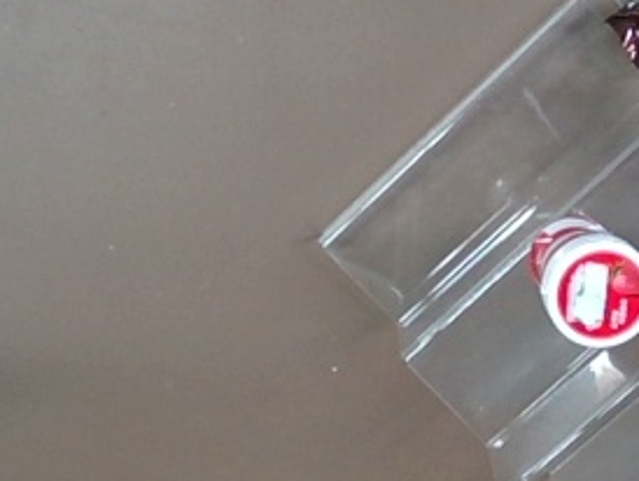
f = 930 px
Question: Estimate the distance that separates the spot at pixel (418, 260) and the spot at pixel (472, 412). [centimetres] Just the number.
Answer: 10.5

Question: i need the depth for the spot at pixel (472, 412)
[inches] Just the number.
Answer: 23.3

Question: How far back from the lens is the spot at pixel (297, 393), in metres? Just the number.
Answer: 0.641

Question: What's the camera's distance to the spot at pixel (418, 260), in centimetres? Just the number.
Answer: 61.1

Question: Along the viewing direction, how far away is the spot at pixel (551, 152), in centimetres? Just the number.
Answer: 59.0

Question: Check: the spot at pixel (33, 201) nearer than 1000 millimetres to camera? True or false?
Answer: True.

